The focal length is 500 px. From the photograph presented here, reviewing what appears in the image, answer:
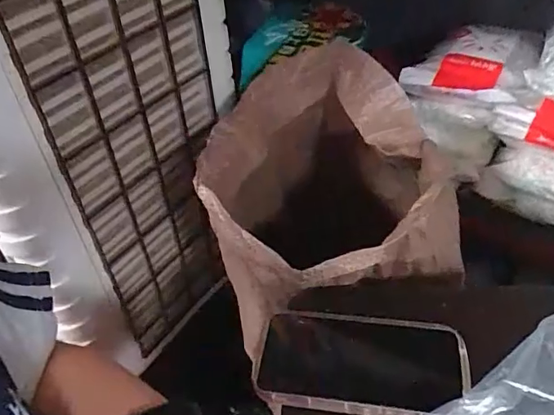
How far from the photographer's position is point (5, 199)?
0.551m

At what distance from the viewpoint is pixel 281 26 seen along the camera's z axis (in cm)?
99.0

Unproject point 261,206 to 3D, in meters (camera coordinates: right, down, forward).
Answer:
(-0.025, -0.002, 0.836)

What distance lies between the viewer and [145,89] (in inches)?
25.40

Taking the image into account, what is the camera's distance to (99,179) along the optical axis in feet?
2.120

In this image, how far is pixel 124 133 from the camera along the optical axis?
25.18 inches

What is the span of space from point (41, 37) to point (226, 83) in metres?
0.315

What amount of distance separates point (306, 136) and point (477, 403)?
1.480ft

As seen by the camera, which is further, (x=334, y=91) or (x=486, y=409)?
(x=334, y=91)

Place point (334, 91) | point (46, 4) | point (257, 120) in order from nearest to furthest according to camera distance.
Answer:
point (46, 4)
point (257, 120)
point (334, 91)

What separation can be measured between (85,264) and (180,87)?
27.1 centimetres

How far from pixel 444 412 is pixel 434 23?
0.938 metres

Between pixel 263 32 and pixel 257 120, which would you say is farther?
pixel 263 32

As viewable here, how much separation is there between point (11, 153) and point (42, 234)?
11.8 cm

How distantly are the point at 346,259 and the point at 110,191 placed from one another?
36.7 centimetres

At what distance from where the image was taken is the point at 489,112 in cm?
77.5

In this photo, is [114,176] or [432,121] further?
[432,121]

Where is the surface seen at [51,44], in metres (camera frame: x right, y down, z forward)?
(-0.239, -0.173, 0.533)

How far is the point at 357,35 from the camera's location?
3.160 ft

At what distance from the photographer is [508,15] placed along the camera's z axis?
0.979m

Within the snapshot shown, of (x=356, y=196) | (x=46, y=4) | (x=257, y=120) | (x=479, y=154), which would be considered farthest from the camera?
(x=356, y=196)

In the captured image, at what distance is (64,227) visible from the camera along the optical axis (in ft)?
1.978

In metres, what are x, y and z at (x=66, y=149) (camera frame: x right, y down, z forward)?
(-0.248, -0.069, 0.594)
